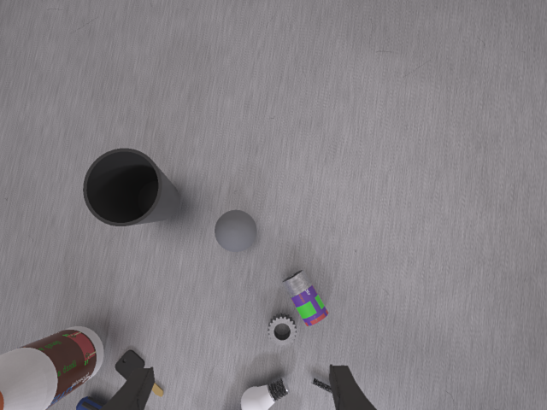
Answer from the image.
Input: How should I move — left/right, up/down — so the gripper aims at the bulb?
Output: Relative to where the gripper currently aims, the bulb lies 0.6 cm right and 17.6 cm down.
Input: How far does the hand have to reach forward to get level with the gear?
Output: Counting only the direction the gripper points, the gear is ahead of the jaw tips by 19.4 cm.
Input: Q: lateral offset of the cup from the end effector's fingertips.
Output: Relative to the jaws, the side-to-side position of the cup is 13.3 cm left.
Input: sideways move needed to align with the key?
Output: The arm's lateral step to align the jaws with the key is 13.2 cm left.
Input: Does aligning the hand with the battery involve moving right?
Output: Yep
